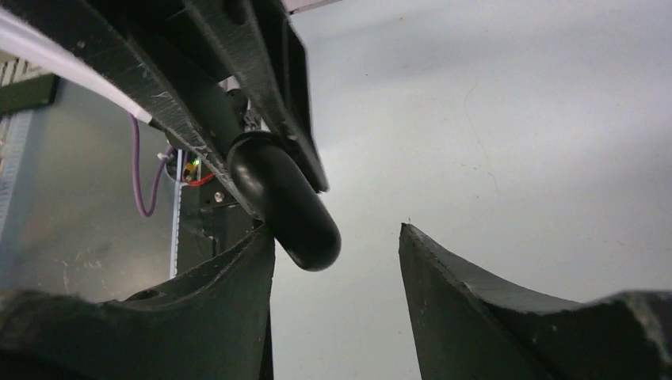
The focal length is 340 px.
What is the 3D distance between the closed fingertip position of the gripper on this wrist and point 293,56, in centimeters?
8.9

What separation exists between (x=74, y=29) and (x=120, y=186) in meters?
0.530

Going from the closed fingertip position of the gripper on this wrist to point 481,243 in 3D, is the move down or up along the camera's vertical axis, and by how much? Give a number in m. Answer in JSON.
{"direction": "down", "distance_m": 0.045}

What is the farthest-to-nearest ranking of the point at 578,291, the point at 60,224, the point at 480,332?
the point at 60,224, the point at 578,291, the point at 480,332

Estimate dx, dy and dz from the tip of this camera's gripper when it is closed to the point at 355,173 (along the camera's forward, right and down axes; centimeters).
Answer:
(32.6, 2.4, -4.2)

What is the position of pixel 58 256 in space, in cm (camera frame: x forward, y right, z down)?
(53.8, -44.8, 10.3)

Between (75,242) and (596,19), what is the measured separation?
2.791 ft

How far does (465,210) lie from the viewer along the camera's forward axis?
0.426m

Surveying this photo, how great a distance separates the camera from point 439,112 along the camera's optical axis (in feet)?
1.573

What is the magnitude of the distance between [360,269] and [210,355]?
0.368 metres

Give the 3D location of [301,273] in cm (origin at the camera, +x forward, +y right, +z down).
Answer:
(44.5, -4.9, 10.7)

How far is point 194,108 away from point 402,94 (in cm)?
40.9

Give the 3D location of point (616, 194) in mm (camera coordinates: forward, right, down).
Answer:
(394, 325, 3)

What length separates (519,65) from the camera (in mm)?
477

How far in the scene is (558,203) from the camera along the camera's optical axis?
0.405 m

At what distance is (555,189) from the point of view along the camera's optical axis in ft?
1.347

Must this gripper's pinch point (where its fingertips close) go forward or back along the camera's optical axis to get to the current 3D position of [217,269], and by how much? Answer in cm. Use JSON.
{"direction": "back", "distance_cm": 5.8}

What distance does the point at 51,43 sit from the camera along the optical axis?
1.074ft

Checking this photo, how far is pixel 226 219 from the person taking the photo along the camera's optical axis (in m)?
0.490

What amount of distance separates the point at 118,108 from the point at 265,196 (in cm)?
63.8

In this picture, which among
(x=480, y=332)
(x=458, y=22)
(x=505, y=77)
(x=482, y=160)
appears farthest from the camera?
(x=458, y=22)

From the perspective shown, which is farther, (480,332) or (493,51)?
(493,51)

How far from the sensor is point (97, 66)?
11.7cm

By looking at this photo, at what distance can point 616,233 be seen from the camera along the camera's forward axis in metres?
0.380

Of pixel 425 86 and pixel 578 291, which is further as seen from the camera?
pixel 425 86

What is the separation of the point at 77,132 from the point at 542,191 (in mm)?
770
